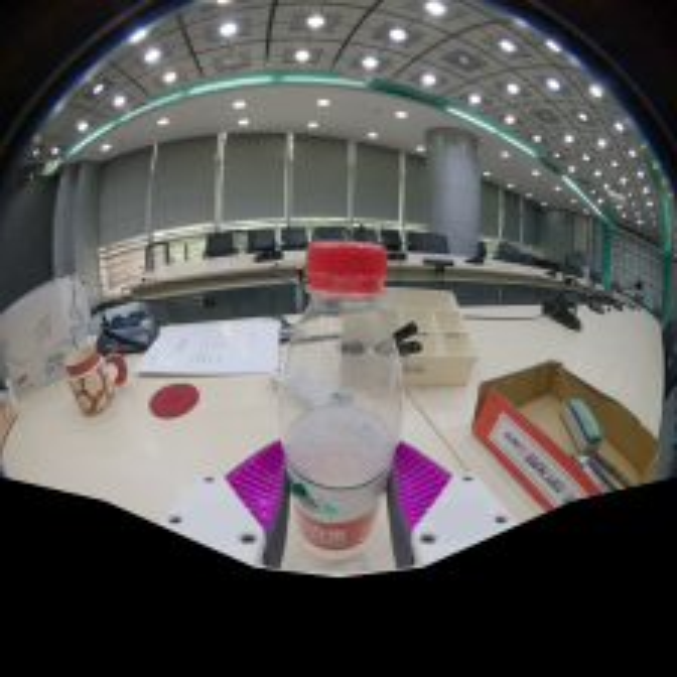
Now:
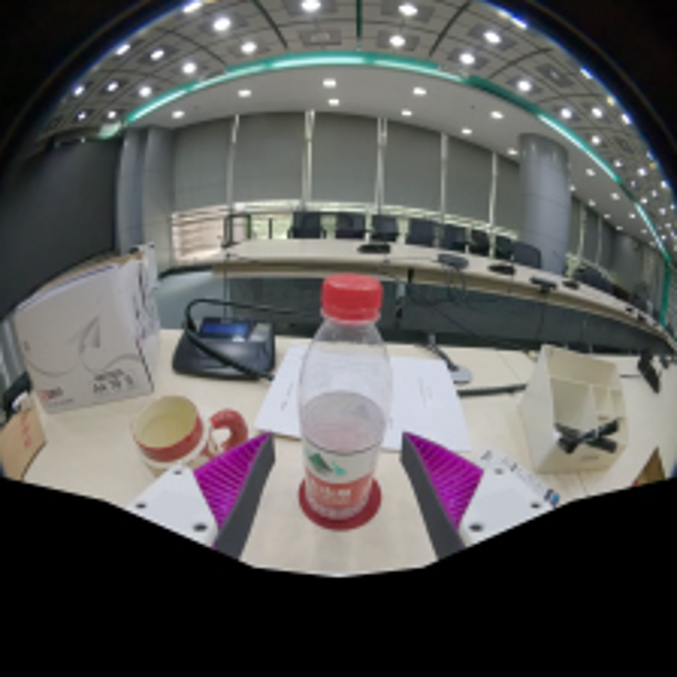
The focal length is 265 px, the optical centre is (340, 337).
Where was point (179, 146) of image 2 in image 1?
[105, 180]
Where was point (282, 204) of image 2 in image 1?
[197, 228]
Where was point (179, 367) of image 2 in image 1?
[98, 350]
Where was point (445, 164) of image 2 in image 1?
[352, 170]
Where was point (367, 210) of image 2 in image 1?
[276, 224]
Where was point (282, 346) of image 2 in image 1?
[164, 330]
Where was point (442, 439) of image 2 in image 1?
[253, 365]
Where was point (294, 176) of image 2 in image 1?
[208, 200]
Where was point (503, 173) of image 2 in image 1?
[410, 171]
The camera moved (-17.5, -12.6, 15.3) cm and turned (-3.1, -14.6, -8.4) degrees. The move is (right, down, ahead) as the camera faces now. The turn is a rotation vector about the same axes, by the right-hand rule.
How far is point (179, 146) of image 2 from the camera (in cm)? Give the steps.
Same point in image 1: (105, 180)
Lens distortion: too large to triangulate
Depth: about 323.1 cm
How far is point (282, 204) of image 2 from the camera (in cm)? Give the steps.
Same point in image 1: (197, 228)
Lens distortion: too large to triangulate
Depth: about 423.7 cm
